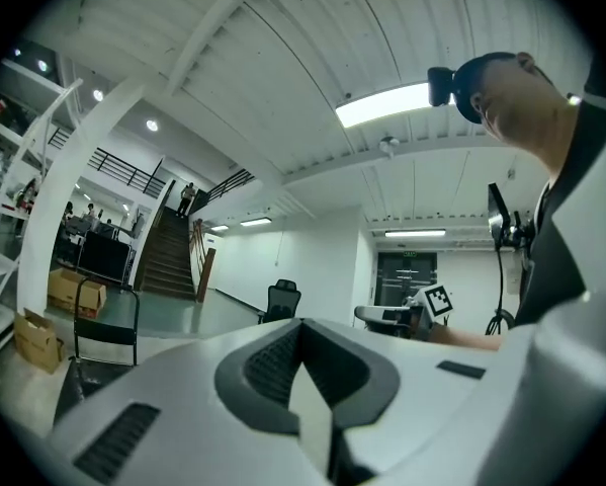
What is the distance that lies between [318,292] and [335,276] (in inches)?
17.86

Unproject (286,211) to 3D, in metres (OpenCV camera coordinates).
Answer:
(-0.415, -0.819, 3.854)

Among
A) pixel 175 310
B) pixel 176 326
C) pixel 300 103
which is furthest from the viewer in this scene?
pixel 175 310

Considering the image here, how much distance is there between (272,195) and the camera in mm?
2842

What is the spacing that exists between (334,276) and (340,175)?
5.864 ft

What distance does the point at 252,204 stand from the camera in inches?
134.55

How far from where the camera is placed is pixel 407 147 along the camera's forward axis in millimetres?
1396

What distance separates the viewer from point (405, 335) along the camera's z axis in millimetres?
234

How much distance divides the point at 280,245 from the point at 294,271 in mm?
869

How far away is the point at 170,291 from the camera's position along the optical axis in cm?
262.9

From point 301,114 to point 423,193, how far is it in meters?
2.264

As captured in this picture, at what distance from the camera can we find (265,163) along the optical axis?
2197 mm

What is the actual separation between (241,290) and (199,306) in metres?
1.537

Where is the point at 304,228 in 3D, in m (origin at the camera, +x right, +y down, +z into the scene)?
(0.024, -0.350, 3.615)

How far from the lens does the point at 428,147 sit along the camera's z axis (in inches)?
49.29

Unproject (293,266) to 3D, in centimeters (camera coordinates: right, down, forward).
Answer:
(-20.6, 53.9, 342.1)

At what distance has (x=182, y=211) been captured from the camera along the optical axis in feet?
18.668

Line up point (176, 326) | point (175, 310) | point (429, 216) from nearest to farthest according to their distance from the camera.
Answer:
1. point (176, 326)
2. point (175, 310)
3. point (429, 216)

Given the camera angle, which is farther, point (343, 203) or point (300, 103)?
point (343, 203)

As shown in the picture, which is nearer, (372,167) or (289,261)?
(372,167)

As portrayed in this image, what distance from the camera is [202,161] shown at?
6.079 m

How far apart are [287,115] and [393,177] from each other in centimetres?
170.6

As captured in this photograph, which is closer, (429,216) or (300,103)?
(300,103)
